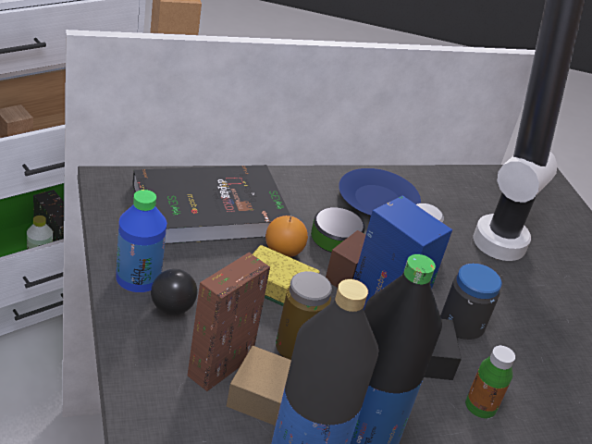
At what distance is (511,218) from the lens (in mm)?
1443

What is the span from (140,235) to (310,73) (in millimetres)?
632

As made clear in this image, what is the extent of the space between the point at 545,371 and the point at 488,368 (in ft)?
0.575

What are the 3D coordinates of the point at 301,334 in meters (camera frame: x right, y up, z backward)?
(0.005, -0.117, -0.917)

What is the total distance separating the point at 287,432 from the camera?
3.180 feet

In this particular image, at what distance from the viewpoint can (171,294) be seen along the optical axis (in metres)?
1.204

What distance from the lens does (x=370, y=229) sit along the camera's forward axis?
1.250 m

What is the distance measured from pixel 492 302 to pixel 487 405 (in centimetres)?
16.0

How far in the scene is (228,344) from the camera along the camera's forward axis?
3.691 feet

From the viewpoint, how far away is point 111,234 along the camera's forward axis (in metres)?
1.361

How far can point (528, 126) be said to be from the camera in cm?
135.2

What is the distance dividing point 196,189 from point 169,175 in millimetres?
55

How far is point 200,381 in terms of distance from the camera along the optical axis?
1.146 meters

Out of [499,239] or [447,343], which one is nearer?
[447,343]

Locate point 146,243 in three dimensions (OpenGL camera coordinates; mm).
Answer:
(-206, -30, -1217)

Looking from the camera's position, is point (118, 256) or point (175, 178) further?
point (175, 178)

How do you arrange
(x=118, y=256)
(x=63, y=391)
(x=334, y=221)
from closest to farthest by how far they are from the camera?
(x=118, y=256)
(x=334, y=221)
(x=63, y=391)
